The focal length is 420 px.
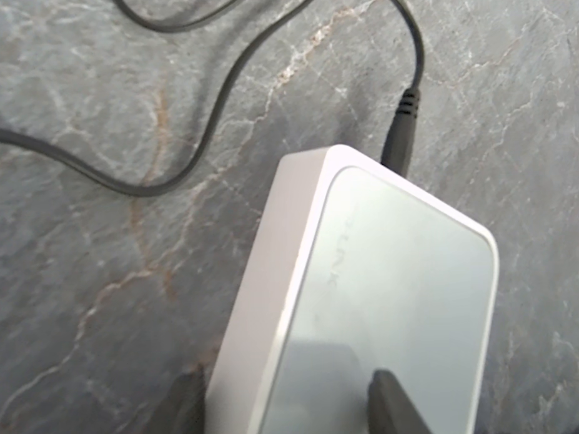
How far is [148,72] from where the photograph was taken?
0.312 feet

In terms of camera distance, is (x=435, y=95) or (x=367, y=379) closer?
(x=367, y=379)

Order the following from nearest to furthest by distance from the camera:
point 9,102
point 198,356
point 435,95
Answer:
1. point 9,102
2. point 198,356
3. point 435,95

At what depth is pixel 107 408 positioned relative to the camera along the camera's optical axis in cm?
9.5

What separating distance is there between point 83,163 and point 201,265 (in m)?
0.035

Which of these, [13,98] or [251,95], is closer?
[13,98]

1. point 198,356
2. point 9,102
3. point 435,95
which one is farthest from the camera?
point 435,95

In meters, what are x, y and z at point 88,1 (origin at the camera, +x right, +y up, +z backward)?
(-0.045, 0.045, -0.087)

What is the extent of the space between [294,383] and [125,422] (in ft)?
0.127

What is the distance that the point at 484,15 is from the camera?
0.533 feet

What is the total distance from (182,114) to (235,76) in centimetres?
1.7

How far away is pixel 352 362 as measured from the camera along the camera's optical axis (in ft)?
0.323

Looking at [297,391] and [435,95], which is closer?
[297,391]

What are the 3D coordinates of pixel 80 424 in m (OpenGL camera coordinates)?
(-0.043, -0.039, -0.092)

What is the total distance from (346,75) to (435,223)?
49 millimetres

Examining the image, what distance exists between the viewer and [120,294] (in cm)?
9.5

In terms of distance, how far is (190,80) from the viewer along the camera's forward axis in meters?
0.101

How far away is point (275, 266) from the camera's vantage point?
0.098 meters

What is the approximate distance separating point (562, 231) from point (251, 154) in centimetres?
15.5

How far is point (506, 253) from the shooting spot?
170mm

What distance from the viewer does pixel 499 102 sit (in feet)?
0.550

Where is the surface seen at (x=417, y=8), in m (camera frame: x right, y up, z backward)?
(0.045, 0.069, -0.142)

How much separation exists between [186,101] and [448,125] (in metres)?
0.098
